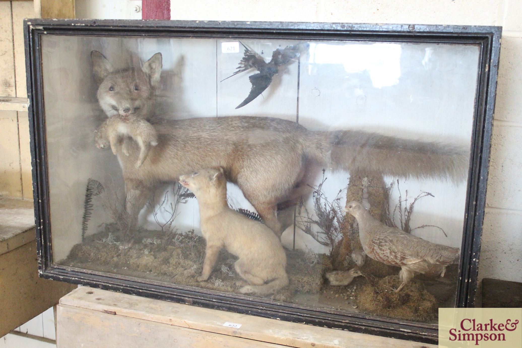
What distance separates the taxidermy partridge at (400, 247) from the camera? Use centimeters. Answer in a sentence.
In camera coordinates, the taxidermy partridge at (400, 247) has a depth of 136.9 centimeters.

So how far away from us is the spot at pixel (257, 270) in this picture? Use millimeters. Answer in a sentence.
Looking through the camera, the spot at pixel (257, 270) is about 1452 millimeters away.

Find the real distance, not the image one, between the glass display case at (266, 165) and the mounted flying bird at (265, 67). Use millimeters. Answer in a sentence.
The mounted flying bird at (265, 67) lies at a distance from the glass display case at (266, 165) of about 239 millimeters.

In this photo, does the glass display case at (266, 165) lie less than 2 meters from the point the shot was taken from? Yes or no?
Yes.

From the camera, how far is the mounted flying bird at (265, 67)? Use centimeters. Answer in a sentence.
The depth of the mounted flying bird at (265, 67) is 138.6 centimeters.

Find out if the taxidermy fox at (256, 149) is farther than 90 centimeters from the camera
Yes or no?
Yes.

